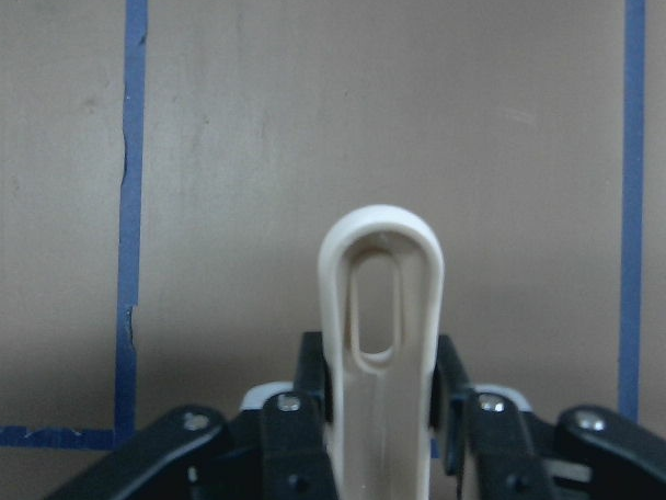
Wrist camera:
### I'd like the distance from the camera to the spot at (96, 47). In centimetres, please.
24.8 centimetres

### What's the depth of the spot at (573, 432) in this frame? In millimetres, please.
101 millimetres

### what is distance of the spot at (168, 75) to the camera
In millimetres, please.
248 millimetres

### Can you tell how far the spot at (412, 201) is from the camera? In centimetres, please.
24.3 centimetres

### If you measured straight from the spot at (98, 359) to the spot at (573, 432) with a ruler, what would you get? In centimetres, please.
21.5 centimetres

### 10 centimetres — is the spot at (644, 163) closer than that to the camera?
no

